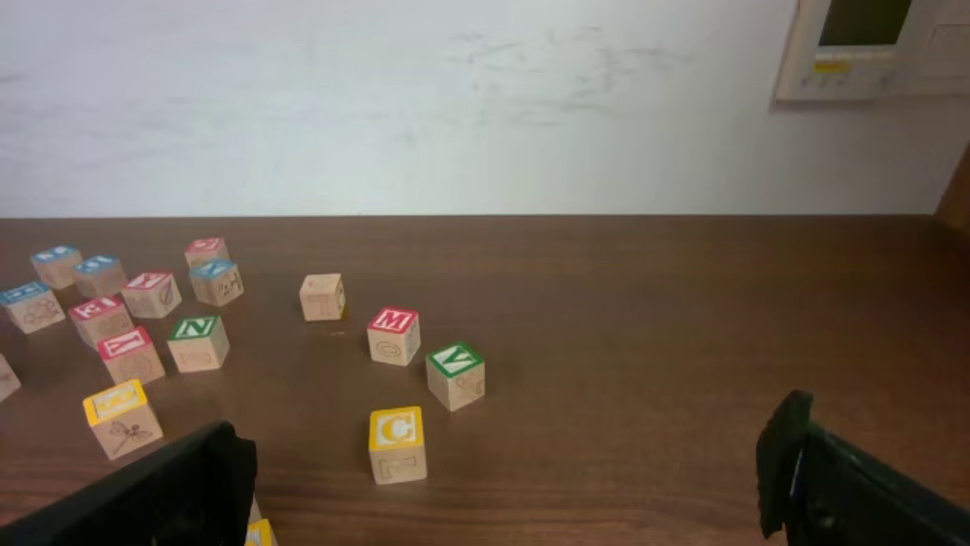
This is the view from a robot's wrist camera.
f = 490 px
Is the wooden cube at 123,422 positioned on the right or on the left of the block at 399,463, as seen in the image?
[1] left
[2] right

[1]

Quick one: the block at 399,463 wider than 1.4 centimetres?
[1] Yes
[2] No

[1]

